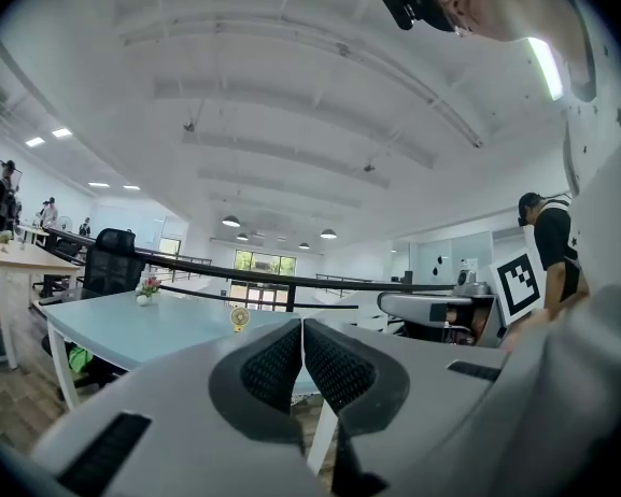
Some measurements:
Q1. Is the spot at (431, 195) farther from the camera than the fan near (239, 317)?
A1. Yes

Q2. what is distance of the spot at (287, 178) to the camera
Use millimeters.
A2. 4355 mm

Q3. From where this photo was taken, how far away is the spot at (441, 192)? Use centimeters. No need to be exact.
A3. 339 cm

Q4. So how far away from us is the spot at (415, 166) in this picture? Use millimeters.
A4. 3083 mm

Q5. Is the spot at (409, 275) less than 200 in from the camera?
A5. Yes

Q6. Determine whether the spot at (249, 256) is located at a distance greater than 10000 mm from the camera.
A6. No

